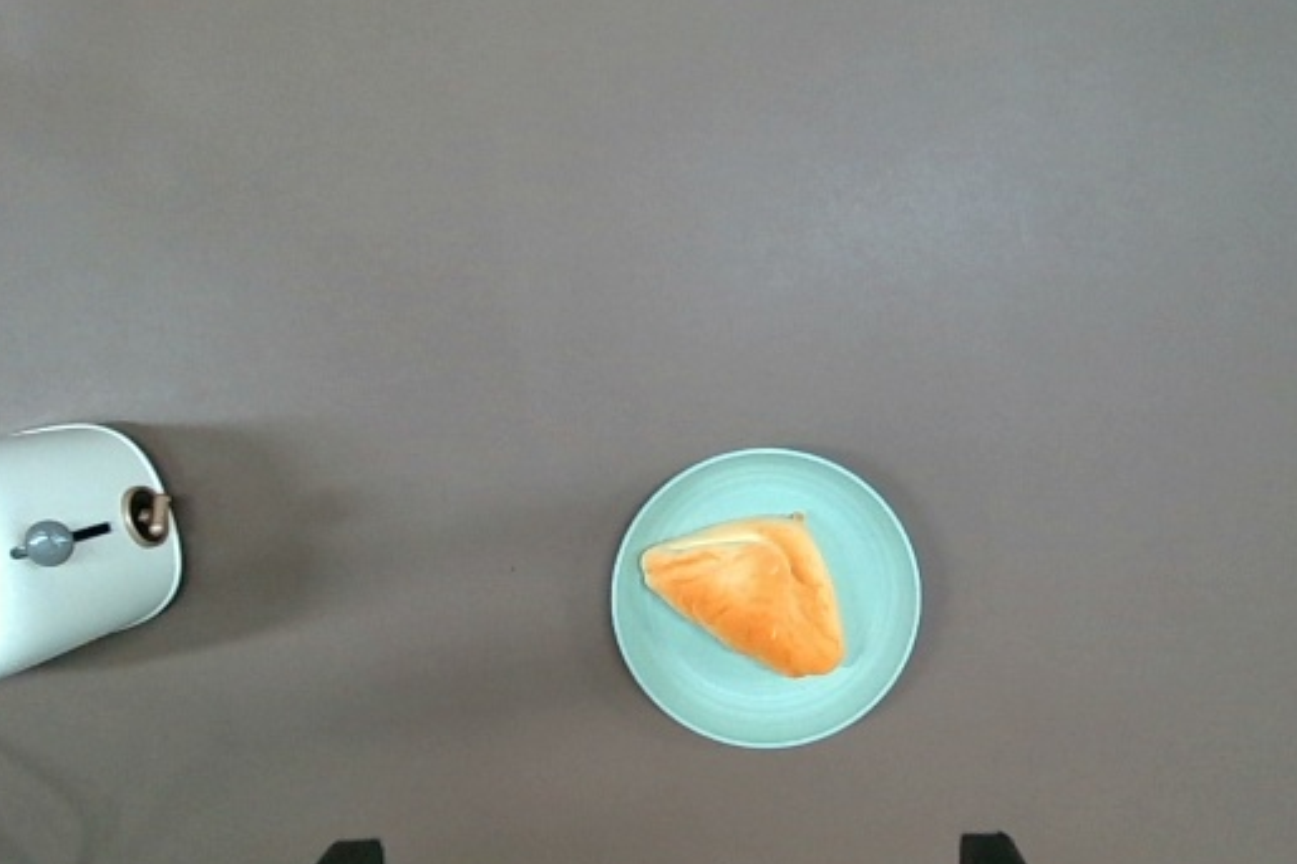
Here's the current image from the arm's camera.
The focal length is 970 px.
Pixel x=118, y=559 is 74 millimeters above the table.
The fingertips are 485 millimeters off the table.
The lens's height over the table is 630 millimeters.
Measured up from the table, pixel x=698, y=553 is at 30 millimeters.
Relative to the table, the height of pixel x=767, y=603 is 43 millimeters.
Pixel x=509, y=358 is 0 millimeters above the table.
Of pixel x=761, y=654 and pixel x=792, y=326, pixel x=761, y=654 is higher.
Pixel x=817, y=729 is 17 millimeters above the table.
